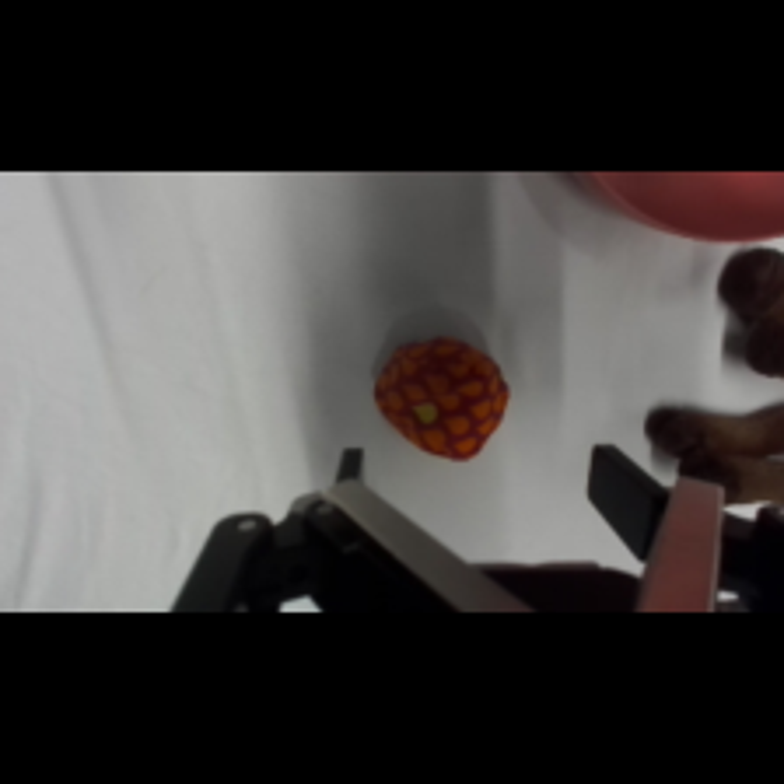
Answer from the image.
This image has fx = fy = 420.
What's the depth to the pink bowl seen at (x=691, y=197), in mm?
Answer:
That's 217 millimetres.
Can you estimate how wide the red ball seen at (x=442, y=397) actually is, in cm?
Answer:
It measures about 6.8 centimetres.
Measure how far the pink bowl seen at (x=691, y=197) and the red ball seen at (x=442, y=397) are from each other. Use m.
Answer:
I'd say 0.163 metres.
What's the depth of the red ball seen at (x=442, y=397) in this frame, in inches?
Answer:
That's 8.5 inches.
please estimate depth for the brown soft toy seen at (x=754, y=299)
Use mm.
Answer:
231 millimetres.
